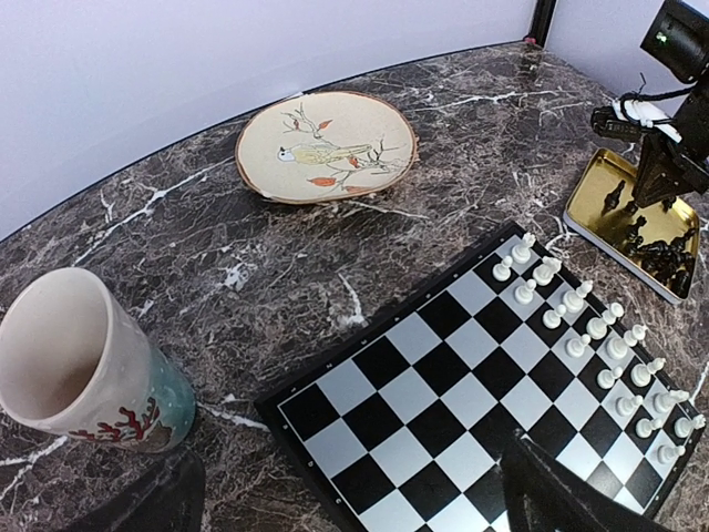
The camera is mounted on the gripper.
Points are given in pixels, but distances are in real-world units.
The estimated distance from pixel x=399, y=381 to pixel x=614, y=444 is 0.182 metres.
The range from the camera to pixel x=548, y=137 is 0.440 metres.
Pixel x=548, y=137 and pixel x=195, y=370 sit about 0.496 metres from each other.
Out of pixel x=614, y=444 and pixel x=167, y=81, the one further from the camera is pixel x=167, y=81.
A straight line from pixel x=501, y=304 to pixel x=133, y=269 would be 0.348 metres long.
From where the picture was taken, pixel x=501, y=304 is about 0.293 metres away.
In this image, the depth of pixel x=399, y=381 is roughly 0.263 metres.
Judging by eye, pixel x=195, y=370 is 0.288 metres from the camera.
